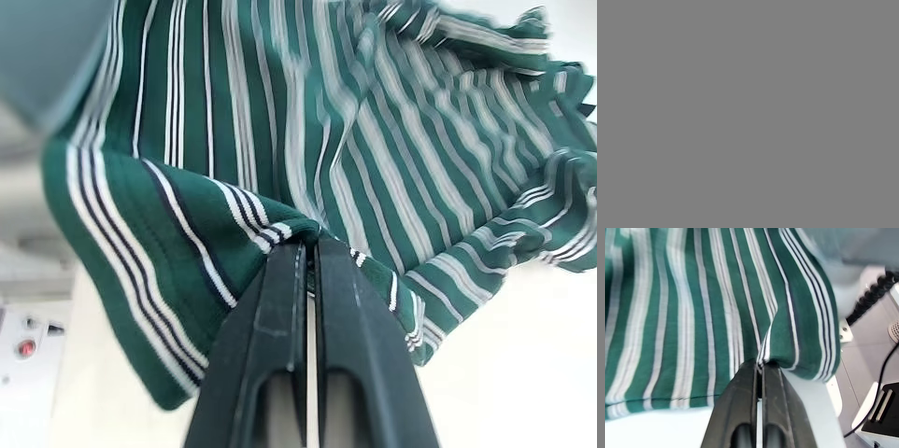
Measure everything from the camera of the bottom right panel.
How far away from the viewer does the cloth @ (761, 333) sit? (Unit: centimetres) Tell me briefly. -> About 10.4 cm.
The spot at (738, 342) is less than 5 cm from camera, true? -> Nope
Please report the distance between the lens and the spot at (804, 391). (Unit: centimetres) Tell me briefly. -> Depth: 10.5 cm.
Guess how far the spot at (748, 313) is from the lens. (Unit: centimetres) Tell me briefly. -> The spot at (748, 313) sits about 11.1 cm away.
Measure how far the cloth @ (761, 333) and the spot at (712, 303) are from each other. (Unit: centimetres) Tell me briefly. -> Around 4.7 cm.
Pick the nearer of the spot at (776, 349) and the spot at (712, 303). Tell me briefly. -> The nearer one is the spot at (776, 349).
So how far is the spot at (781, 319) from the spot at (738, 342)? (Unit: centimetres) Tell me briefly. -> roughly 3.5 cm
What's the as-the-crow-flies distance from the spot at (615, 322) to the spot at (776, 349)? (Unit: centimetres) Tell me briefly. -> Roughly 11.7 cm in a straight line.
